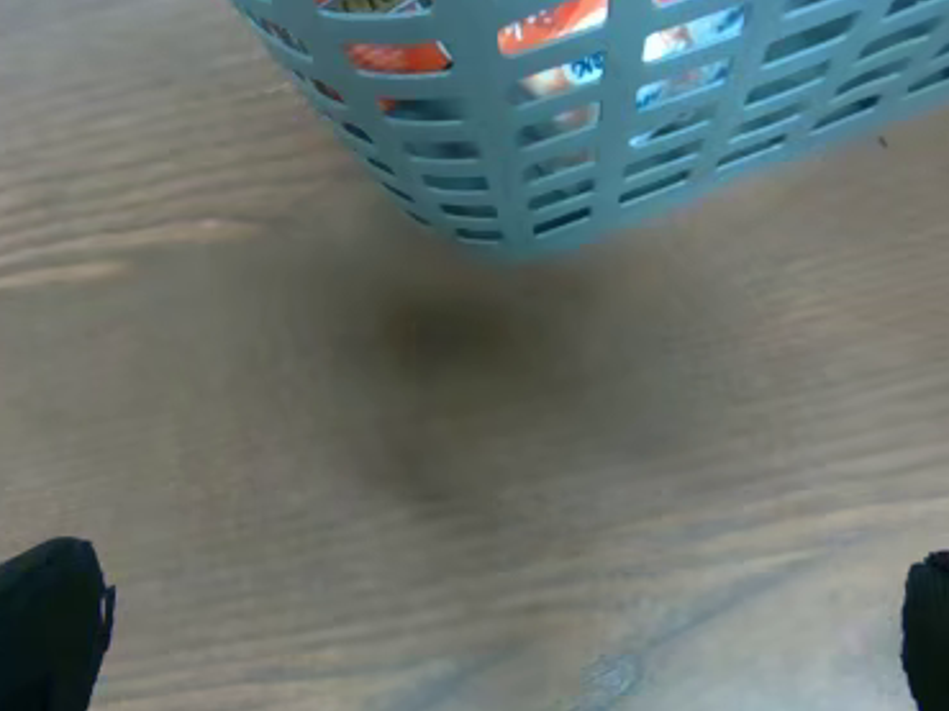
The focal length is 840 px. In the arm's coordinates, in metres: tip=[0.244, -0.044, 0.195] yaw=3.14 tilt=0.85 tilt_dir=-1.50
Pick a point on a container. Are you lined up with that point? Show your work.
Container: pixel (706, 78)
Going straight down, the gripper lands at: (550, 625)
Error right in the picture ≈ 0.049 m
Error up in the picture ≈ 0.137 m
Picture right, in the arm's axes = (cos(yaw), sin(yaw)) = (cos(3.14), sin(3.14)) = (-1.000, 0.002)
Picture up, in the arm's axes = (-sin(yaw), cos(yaw)) = (-0.002, -1.000)
Move = error right · picture right + error up · picture up = 0.049 · (-1.000, 0.002) + 0.137 · (-0.002, -1.000) = (-0.049, -0.137) m
Goal = tip + move = (0.244, -0.044) + (-0.049, -0.137) = (0.195, -0.181) m
Length of the move = √((-0.049)² + (-0.137)²) = 0.145 m
Lined up (within 0.02 m)? 0.145 ≥ 0.02, so no
